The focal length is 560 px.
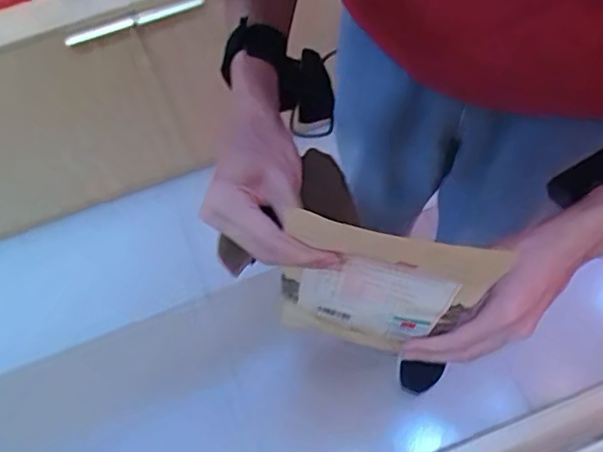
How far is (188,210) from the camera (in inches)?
78.79

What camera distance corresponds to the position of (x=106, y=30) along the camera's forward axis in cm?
99.0

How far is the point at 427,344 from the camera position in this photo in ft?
1.485

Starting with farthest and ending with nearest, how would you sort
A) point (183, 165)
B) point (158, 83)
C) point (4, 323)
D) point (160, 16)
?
point (4, 323), point (183, 165), point (158, 83), point (160, 16)

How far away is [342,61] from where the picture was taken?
666mm

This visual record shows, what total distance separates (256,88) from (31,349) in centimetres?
171.9

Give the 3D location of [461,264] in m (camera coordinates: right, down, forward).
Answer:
(0.097, 0.023, 0.343)

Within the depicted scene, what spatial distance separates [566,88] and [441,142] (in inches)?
7.96

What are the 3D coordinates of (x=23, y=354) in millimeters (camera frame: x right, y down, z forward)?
(-887, 411, 1800)

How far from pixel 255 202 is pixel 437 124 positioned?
1.168ft

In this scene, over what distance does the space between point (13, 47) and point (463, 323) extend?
0.948 metres

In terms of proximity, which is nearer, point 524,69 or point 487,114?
point 524,69

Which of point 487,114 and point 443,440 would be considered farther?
point 443,440

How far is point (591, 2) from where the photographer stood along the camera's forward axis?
47.5 cm

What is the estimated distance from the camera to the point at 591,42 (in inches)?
18.89

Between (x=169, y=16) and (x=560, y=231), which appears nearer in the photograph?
(x=560, y=231)

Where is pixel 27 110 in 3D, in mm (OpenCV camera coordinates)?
(-639, -270, 1317)

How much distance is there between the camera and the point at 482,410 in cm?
195.2

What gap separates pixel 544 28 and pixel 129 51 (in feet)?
2.712

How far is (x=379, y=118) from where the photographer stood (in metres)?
0.671

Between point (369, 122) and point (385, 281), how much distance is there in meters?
0.327

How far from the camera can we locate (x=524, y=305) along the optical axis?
1.413ft

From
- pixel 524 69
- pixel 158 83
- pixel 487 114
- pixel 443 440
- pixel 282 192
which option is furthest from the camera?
pixel 443 440
